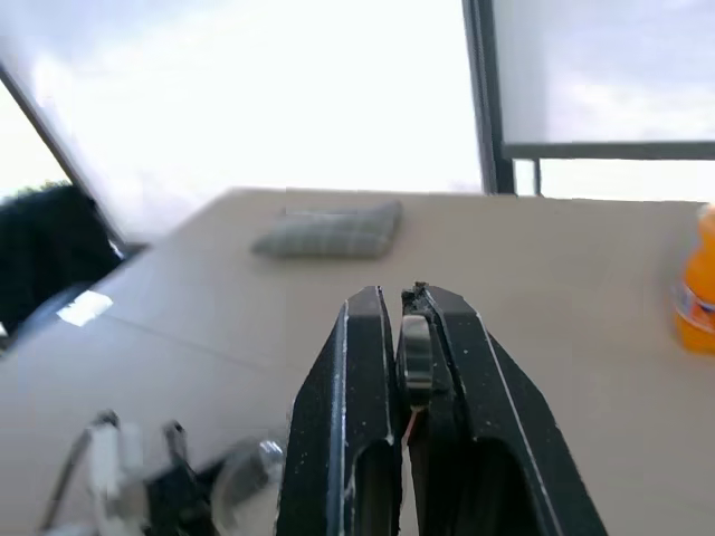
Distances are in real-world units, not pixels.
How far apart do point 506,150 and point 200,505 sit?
719 mm

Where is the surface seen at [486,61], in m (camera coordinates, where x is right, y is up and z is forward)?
(0.223, 0.342, 0.725)

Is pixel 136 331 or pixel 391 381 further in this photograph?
pixel 136 331

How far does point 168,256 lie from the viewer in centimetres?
80.3

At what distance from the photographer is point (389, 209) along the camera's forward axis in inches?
25.64

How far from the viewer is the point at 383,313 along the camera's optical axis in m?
0.078

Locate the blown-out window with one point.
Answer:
[223, 102]

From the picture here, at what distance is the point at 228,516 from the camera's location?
1.034ft

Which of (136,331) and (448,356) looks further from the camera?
(136,331)

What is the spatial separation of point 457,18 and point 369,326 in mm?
813

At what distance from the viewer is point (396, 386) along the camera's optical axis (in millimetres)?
65

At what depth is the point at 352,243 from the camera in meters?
0.607

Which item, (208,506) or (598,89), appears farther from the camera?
(598,89)

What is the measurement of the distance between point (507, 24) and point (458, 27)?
0.099 m

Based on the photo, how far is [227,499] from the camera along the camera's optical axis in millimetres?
320

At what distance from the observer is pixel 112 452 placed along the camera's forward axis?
0.869ft

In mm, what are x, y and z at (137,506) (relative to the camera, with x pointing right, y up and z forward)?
(-133, -149, 271)
